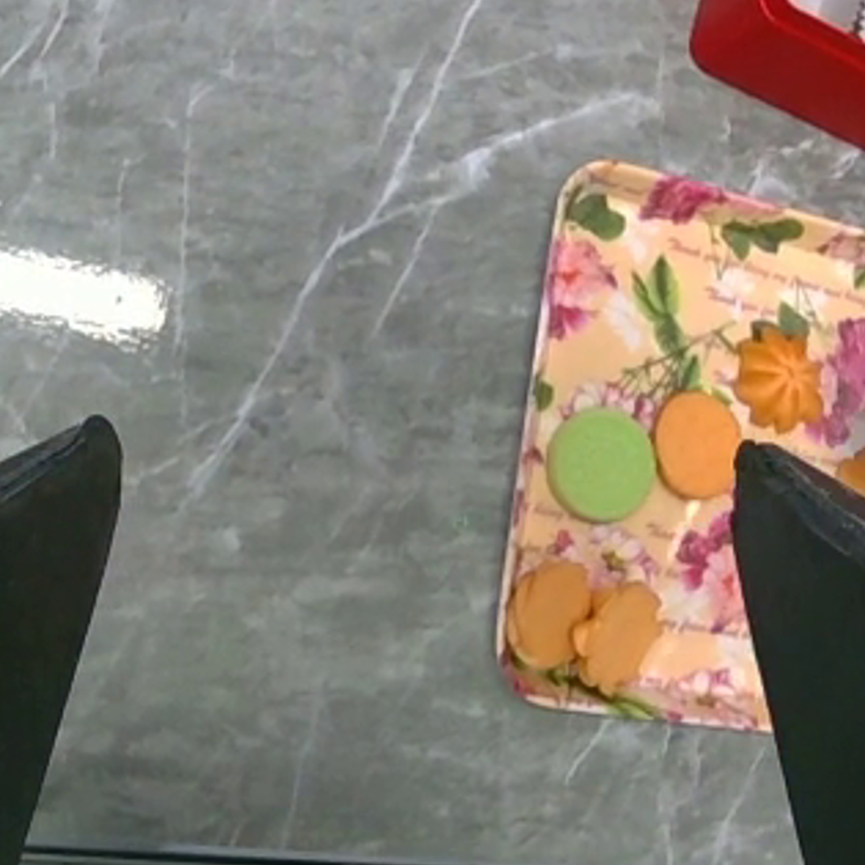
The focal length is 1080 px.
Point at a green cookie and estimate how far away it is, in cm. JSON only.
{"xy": [600, 454], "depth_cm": 42.1}
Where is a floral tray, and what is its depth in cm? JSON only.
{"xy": [668, 267], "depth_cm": 44.9}
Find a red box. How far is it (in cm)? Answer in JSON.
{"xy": [753, 42], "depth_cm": 44.1}
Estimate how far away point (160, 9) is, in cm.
39.8
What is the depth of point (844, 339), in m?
0.473
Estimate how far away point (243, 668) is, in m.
0.376
